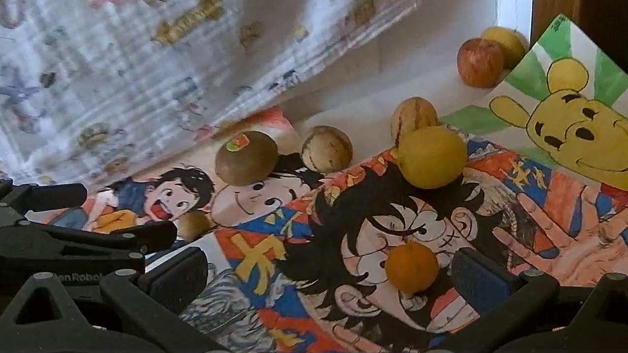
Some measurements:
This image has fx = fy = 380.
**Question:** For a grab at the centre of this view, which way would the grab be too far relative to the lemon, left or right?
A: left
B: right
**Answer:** A: left

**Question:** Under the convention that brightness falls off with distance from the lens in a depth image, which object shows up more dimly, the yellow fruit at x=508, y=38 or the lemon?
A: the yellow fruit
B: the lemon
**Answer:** A: the yellow fruit

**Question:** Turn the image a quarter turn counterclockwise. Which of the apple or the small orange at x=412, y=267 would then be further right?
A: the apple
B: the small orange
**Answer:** B: the small orange

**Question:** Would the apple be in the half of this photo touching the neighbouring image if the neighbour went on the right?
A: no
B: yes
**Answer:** B: yes

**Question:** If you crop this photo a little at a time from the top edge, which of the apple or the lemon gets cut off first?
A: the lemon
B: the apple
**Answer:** B: the apple

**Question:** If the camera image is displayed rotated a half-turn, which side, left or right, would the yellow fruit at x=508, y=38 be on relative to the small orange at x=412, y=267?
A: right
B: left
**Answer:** B: left

